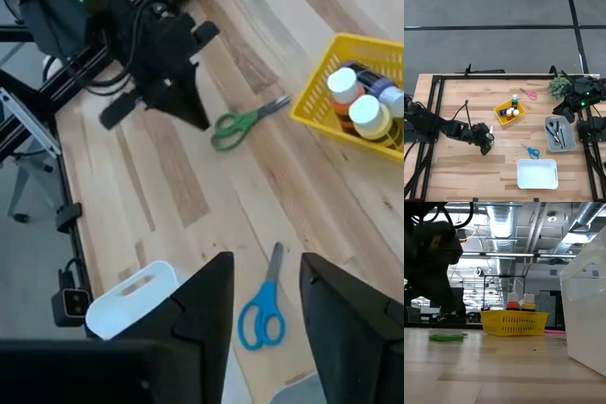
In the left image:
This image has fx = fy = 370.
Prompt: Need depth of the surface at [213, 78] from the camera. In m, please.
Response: 0.569 metres

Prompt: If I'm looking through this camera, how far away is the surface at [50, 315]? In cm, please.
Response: 185.0 centimetres

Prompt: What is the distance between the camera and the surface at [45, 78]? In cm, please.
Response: 80.6 centimetres

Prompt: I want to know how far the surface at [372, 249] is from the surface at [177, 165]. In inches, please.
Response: 11.9 inches

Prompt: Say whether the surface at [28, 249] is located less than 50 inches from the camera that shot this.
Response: no

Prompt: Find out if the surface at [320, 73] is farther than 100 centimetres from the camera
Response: no

